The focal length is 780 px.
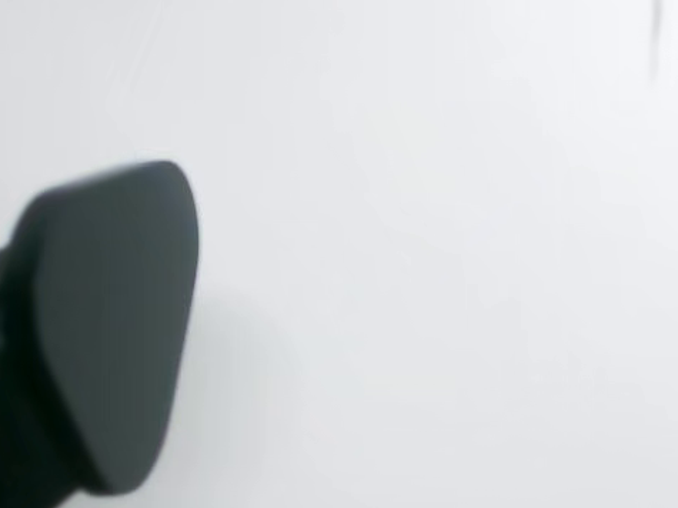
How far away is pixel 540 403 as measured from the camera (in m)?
0.182

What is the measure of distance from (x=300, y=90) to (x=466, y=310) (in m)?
0.077

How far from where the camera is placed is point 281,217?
210 mm

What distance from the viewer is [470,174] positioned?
202 mm

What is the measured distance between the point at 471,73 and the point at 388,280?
62 millimetres

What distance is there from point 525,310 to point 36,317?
13.5cm

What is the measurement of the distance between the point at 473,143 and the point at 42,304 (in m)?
0.145

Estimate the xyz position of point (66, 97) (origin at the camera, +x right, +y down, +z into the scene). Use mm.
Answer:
(-74, -44, 232)

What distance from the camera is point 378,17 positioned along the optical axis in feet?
0.722

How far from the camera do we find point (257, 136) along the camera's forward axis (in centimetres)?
21.7

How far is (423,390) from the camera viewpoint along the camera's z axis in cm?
18.9

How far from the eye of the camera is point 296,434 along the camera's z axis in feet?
0.633

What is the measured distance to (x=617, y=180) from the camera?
19.4cm

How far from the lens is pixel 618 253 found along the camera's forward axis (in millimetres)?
188

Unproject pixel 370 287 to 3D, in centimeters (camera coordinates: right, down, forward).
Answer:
(0.9, 0.9, 19.9)

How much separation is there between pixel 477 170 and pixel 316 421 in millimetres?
76

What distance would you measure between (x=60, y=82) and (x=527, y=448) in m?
0.163

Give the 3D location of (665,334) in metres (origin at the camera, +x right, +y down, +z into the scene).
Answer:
(0.080, 0.020, 0.180)
